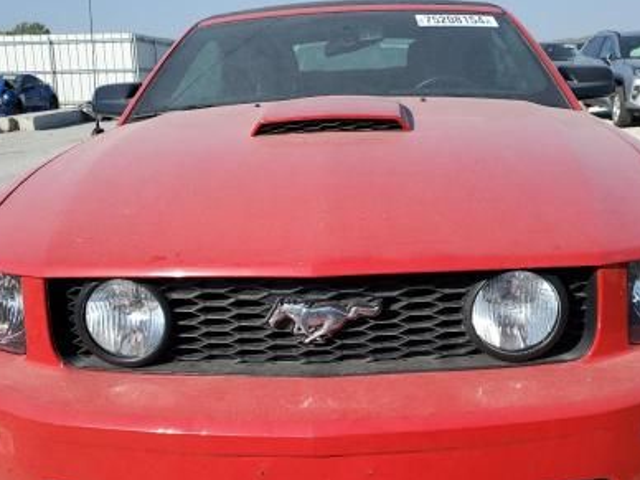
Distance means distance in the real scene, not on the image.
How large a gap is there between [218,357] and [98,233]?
374 mm

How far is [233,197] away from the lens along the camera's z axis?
174cm

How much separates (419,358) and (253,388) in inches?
13.6

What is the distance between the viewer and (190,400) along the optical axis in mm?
1519

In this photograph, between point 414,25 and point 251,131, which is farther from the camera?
point 414,25

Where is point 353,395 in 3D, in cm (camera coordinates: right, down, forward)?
(6, 30, 149)

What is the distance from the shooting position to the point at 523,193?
1698 millimetres

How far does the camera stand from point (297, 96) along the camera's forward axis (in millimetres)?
2774

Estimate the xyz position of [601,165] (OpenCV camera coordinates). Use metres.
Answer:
(0.68, -0.18, 1.90)

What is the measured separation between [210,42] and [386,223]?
72.0 inches

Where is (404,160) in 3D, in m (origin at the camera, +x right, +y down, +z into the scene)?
(0.20, -0.19, 1.87)

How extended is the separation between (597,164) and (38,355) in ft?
4.49

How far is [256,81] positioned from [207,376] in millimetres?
1553

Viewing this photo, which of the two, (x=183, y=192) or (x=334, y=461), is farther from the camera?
(x=183, y=192)

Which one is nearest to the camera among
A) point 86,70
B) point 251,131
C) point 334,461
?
point 334,461

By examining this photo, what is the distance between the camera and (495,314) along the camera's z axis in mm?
1563

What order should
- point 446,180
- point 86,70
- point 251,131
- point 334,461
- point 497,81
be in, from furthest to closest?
point 86,70 > point 497,81 > point 251,131 > point 446,180 > point 334,461

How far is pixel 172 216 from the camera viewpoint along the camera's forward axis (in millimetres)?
1702

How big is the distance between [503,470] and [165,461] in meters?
0.65

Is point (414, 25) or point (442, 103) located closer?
point (442, 103)

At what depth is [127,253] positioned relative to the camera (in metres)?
1.61

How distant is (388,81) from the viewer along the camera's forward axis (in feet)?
9.23

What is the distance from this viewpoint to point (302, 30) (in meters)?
3.06
